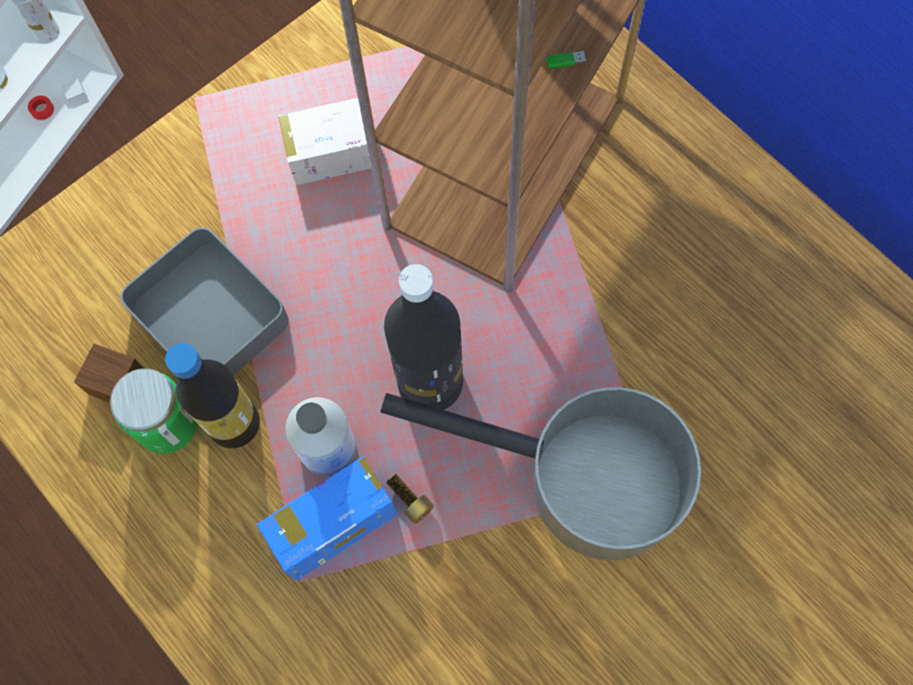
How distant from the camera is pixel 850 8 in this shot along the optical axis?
3.868 feet

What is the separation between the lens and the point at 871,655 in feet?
3.74

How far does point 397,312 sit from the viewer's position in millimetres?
1040

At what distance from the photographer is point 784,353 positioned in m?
1.25

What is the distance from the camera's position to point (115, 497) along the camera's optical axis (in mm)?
1212

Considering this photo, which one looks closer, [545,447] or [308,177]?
[545,447]

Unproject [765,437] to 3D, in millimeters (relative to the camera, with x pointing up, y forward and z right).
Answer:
(-107, 1220, 348)

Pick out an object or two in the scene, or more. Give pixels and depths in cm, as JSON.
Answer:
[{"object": "bottle", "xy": [424, 341], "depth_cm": 104.1}, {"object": "jar", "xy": [152, 411], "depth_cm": 113.9}]

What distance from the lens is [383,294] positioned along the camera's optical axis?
1287 mm

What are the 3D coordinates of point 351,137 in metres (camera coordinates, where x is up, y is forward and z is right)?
(0.244, 1.293, -0.125)

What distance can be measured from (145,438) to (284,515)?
0.17m

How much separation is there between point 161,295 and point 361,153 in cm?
29.2

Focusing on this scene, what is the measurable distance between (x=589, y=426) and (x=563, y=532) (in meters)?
0.15

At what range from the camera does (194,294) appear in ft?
4.23

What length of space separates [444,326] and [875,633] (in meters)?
0.57

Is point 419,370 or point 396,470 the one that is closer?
point 419,370

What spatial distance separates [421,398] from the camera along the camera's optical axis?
1.18 m
